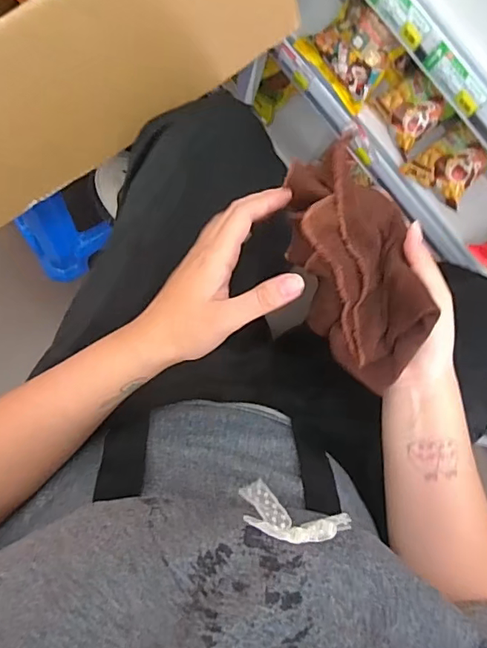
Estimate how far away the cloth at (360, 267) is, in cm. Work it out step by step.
Endpoints: (296, 162), (382, 394)
Physical size: about 18.8 cm
Size in the image = sqrt((382 - 296)^2 + (394 - 162)^2) = 247 px
Focal length: about 500 px
Depth = focal length * physical size / size in the image = 500 * 18.8 / 247 = 38.1 cm
